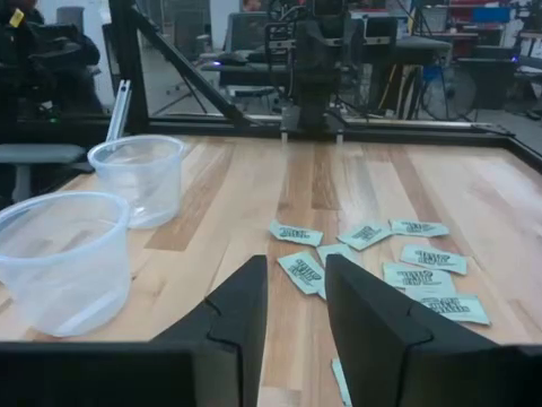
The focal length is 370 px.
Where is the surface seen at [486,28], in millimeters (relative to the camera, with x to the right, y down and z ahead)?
(2260, -1835, 3884)

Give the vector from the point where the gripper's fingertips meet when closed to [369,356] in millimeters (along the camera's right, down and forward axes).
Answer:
(12, 11, -38)

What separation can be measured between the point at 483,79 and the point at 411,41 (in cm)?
323.4

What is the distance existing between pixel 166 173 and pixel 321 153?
1.109 ft

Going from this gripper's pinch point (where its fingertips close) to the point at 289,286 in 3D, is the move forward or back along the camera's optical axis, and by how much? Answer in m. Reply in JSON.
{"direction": "forward", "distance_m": 0.230}

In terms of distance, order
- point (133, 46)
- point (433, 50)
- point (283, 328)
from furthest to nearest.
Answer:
point (433, 50)
point (133, 46)
point (283, 328)

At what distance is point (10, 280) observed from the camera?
0.786 feet

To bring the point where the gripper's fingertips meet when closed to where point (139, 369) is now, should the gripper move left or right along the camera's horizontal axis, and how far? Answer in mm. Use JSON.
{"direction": "left", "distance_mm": 20}

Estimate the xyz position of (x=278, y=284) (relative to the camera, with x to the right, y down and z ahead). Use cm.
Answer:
(0.7, 7.5, 34.3)

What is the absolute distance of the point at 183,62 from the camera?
0.706 metres

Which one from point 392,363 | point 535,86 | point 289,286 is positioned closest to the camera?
point 392,363

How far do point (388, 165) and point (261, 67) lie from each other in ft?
2.476

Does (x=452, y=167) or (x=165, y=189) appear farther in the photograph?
(x=452, y=167)

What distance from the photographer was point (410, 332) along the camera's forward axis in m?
0.061

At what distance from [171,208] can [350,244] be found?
0.695ft

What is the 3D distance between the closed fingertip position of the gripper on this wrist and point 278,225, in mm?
325

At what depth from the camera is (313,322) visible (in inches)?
11.82

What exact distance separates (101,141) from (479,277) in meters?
0.742

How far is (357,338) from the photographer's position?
0.257 ft

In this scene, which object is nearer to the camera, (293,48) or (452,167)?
(293,48)

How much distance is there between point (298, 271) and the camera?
356mm

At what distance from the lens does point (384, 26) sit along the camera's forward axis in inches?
20.16

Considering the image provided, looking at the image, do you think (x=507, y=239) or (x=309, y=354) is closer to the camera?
(x=309, y=354)

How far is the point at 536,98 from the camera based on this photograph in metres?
3.999

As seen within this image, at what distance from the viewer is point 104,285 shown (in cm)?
27.4

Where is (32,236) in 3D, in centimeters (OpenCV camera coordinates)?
(-19.9, 2.8, 29.7)

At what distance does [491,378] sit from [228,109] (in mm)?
727
